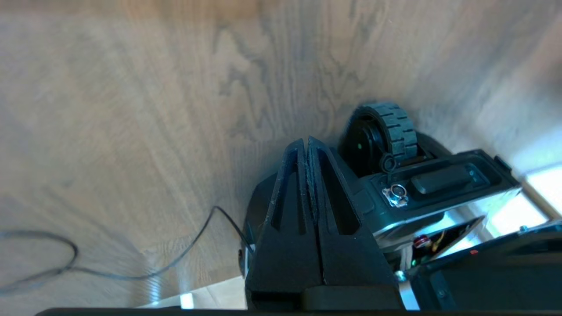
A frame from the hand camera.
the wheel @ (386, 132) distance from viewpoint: 470 mm
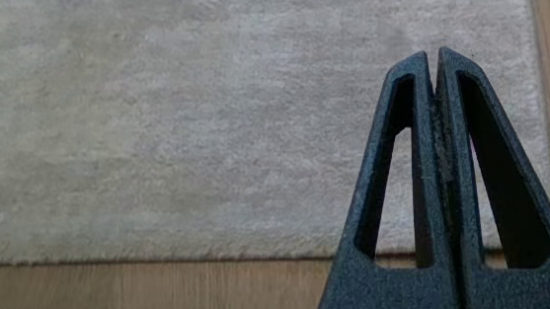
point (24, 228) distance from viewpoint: 790 mm
